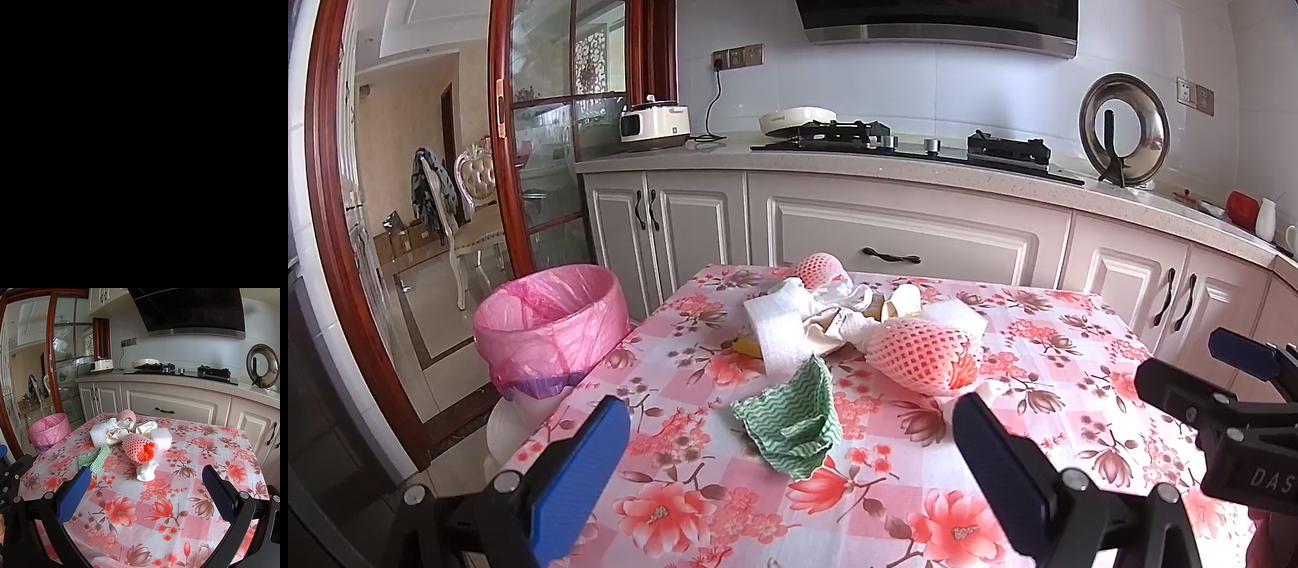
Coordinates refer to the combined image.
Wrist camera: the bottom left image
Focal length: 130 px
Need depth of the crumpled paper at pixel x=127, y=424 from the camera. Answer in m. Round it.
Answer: 0.50
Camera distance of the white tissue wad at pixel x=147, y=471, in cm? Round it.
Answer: 31
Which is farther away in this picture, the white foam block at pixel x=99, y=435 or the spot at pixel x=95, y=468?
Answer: white foam block at pixel x=99, y=435
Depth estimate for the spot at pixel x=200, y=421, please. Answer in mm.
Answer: 661
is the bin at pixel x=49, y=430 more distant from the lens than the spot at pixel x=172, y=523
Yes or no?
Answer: Yes
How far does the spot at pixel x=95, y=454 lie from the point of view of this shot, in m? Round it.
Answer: 0.42
